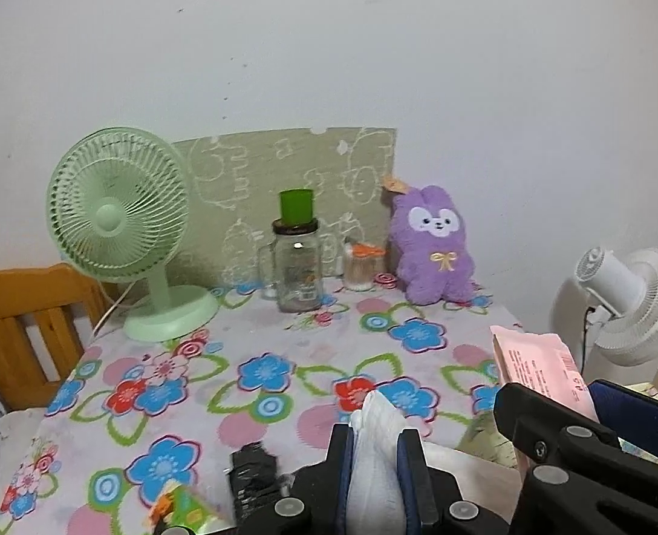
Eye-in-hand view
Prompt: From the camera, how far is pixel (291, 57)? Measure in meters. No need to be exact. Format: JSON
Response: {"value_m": 0.58}

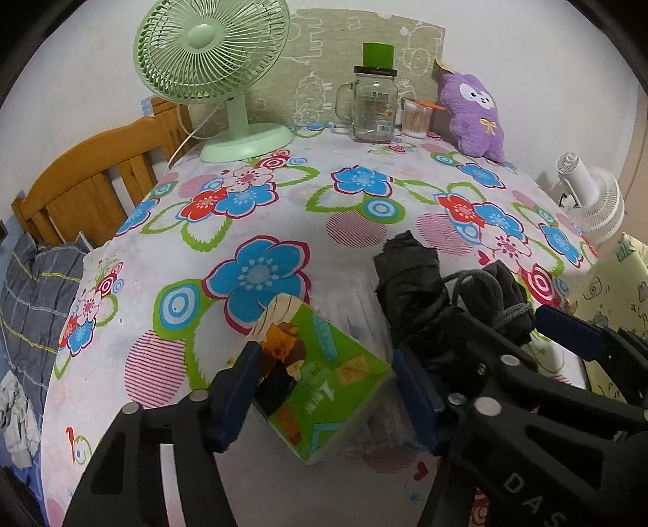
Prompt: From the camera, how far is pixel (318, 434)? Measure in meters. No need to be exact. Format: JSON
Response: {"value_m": 0.09}

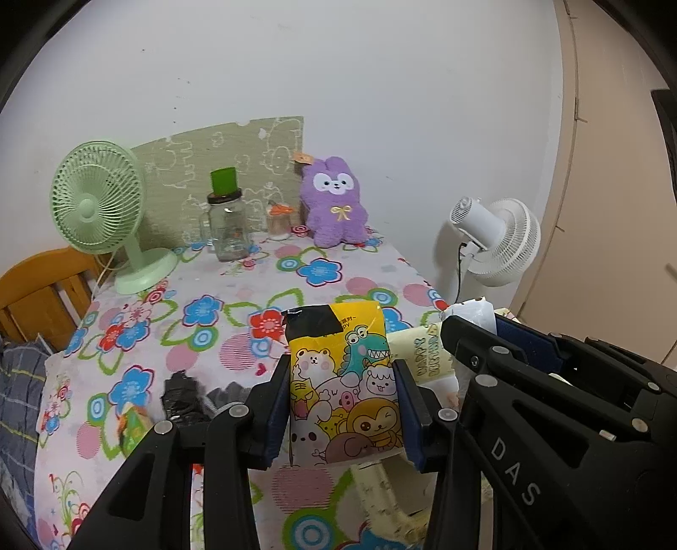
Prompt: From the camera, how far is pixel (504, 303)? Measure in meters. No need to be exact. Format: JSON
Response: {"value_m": 1.17}

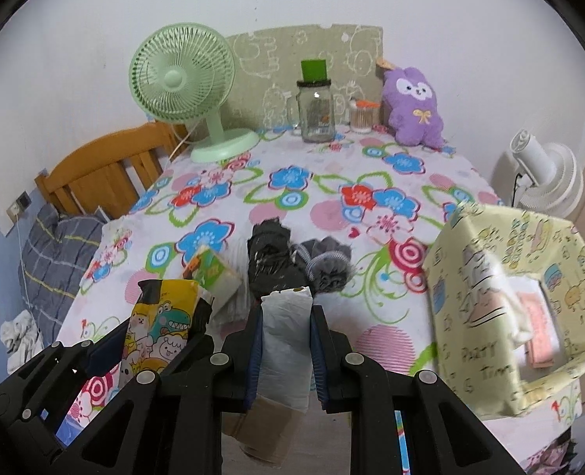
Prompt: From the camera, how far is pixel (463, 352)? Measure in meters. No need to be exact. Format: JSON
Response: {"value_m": 0.12}

